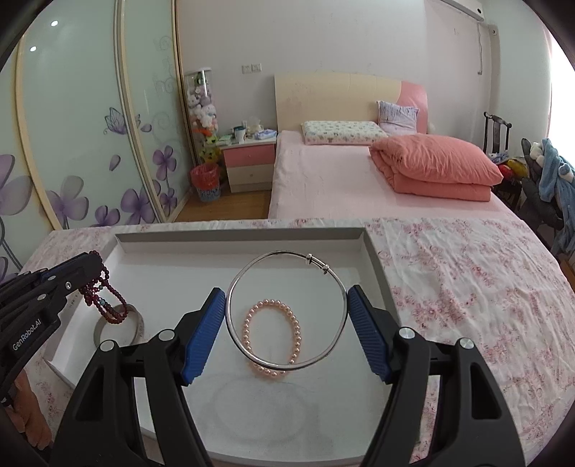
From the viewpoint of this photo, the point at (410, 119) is 161.5 centimetres away.
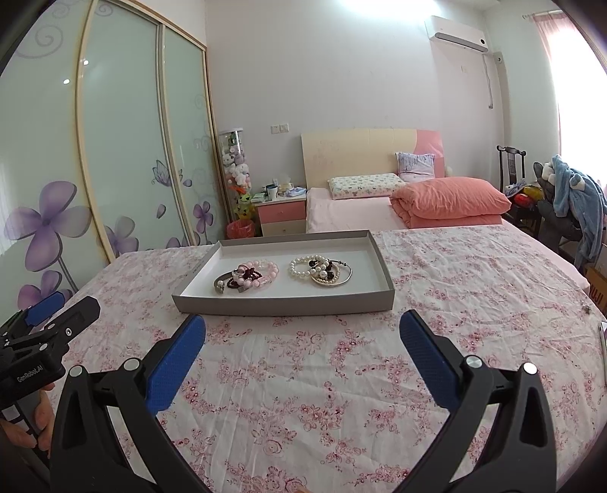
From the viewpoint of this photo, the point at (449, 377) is 5.9 centimetres away.
